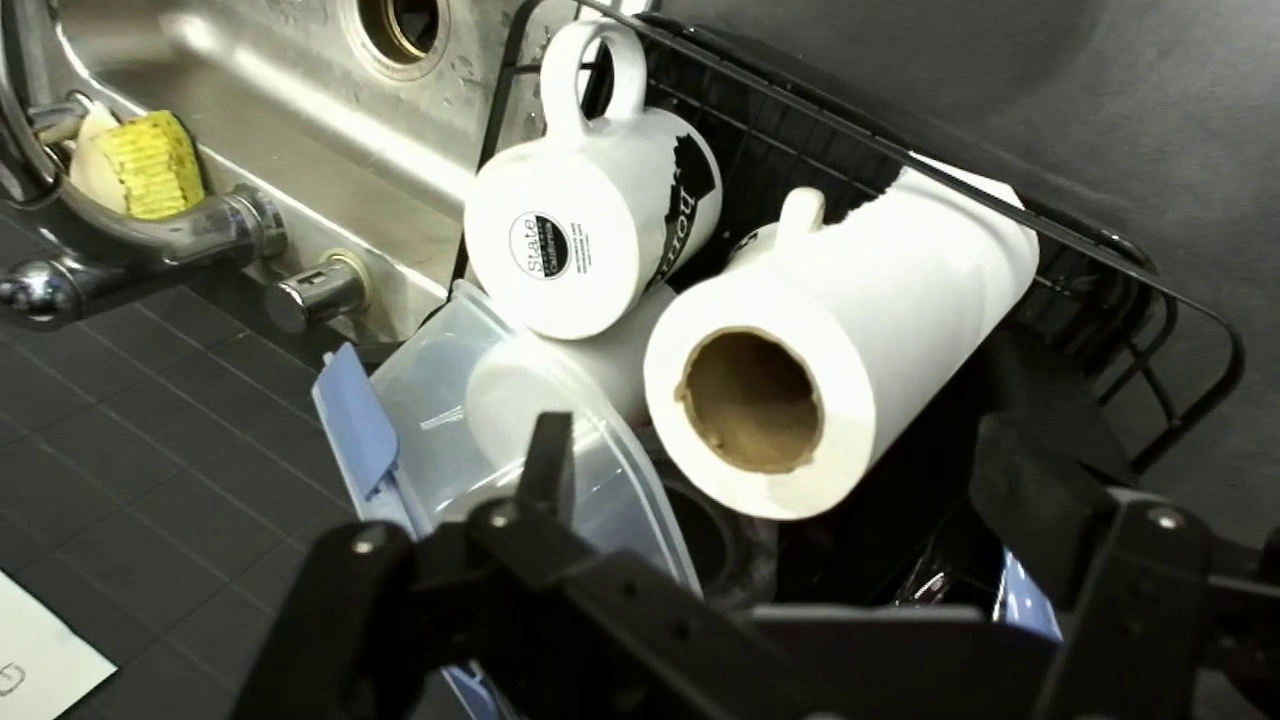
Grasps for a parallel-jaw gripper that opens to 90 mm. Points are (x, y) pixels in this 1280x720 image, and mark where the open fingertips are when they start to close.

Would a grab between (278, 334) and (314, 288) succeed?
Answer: No

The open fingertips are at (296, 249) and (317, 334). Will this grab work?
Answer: Yes

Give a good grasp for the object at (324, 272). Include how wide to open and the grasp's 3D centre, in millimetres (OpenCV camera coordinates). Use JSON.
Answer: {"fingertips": [[293, 253], [343, 335]], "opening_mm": 72, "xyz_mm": [-248, -51, 567]}

